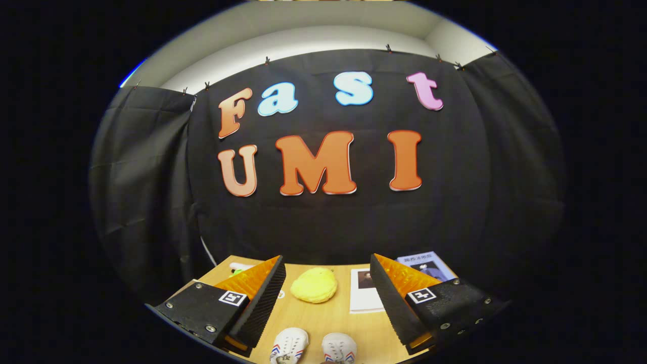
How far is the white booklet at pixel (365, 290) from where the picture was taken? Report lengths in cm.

I'd say 47.6cm.

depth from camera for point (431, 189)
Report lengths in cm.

59.5cm from the camera.

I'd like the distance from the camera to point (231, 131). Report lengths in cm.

I'd estimate 73.8cm.

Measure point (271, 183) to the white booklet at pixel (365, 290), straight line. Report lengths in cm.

Straight line: 65.3cm.

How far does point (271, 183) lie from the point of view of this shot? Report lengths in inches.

About 29.3in from the camera.

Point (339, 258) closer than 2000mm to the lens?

Yes

